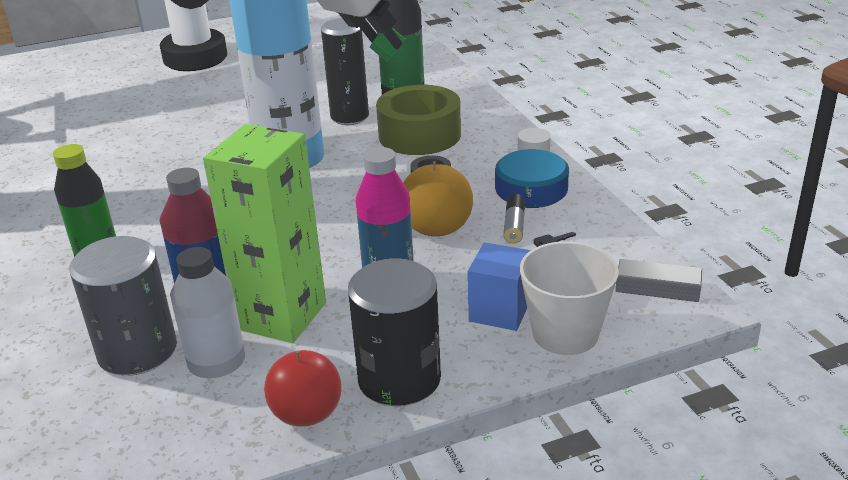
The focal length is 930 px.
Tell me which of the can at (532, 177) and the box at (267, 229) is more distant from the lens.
The can
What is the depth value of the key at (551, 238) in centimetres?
About 101 centimetres
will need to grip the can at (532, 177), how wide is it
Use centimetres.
About 8 centimetres
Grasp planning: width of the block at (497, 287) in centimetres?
About 5 centimetres
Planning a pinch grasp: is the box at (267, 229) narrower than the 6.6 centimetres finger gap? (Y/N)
N
